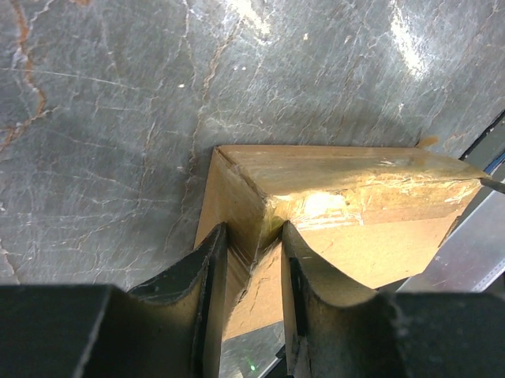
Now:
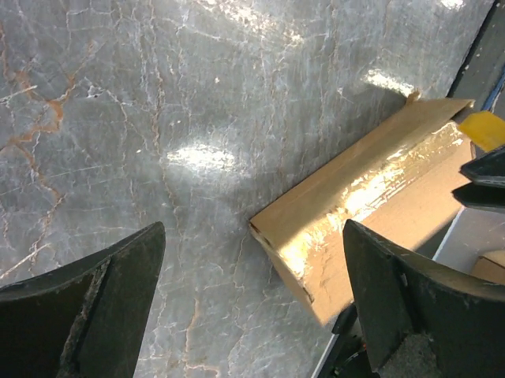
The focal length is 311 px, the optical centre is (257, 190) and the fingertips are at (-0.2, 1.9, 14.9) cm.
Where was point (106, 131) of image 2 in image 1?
[152, 38]
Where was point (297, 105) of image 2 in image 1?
[361, 104]
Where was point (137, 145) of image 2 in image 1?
[183, 77]
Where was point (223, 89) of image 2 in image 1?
[306, 51]
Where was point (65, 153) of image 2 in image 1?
[82, 44]
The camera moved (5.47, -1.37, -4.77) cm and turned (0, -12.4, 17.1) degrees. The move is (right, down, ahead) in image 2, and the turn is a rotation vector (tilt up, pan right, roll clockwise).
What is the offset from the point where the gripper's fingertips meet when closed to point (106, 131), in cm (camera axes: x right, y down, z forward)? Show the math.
Match in image 1: (152, 38)
Lens distortion: small
Corrected for the turn = (152, 38) rotated by (0, 12.4, -17.1) degrees = (185, 73)
Disparity in x = 185 - 106 = 79 px
Pixels from centre = 185 - 257 = -72 px
Depth = (focal length * move right - pixels from centre * move ahead) / disparity = (311 * 5.47 - (-72) * (-4.77)) / 79 = (1701.17 - 343.44) / 79 = 1357.73 / 79 = 17.2 cm
Right of the camera = (x - centre x) * depth / focal length = (106 - 257) * 17.2 / 311 = -8.4 cm
Down from the camera = (y - centre y) * depth / focal length = (131 - 190) * 17.2 / 311 = -3.3 cm
Offset = (right, down, depth) - fingertips = (-8.4, -3.3, 17.2) - (-0.2, 1.9, 14.9) = (-8.2, -5.2, 2.3) cm
Would the fingertips close on that exact spot? no
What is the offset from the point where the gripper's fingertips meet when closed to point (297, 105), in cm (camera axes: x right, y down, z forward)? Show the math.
Match in image 1: (361, 104)
Lens distortion: small
Corrected for the turn = (361, 104) rotated by (0, 12.4, -17.1) degrees = (408, 56)
Disparity in x = 408 - 297 = 111 px
Pixels from centre = 408 - 257 = 151 px
Depth = (focal length * move right - pixels from centre * move ahead) / disparity = (311 * 5.47 - 151 * (-4.77)) / 111 = (1701.17 - (-720.27)) / 111 = 2421.44 / 111 = 21.8 cm
Right of the camera = (x - centre x) * depth / focal length = (297 - 257) * 21.8 / 311 = 2.8 cm
Down from the camera = (y - centre y) * depth / focal length = (105 - 190) * 21.8 / 311 = -6.0 cm
Offset = (right, down, depth) - fingertips = (2.8, -6.0, 21.8) - (-0.2, 1.9, 14.9) = (3.0, -7.9, 6.9) cm
Would the fingertips close on that exact spot? no
